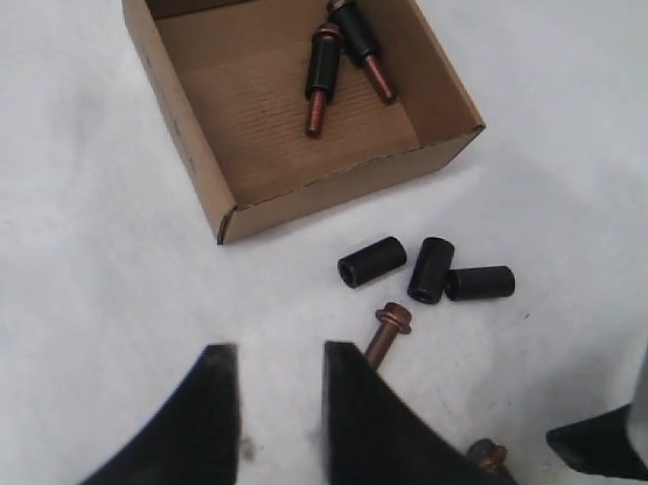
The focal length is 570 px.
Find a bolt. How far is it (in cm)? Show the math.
Pixel: (327, 39)
Opposite edges: (308, 78), (335, 82)
Size in pixels = √((335 − 308)² + (82 − 78)²) = 27 px
Physical size ≈ 1.6 cm
Depth = focal length × physical size / size in pixels = 570 × 1.6 / 27 = 33.8 cm
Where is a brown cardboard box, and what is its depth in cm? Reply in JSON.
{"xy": [221, 36], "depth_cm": 35.5}
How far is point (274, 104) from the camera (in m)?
0.34
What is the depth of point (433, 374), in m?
0.30
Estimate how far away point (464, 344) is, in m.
0.31
